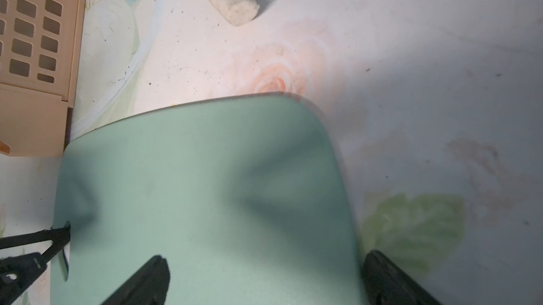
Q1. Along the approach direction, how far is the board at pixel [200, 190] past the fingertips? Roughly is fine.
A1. 5 cm

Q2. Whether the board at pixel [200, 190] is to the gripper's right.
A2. Nope

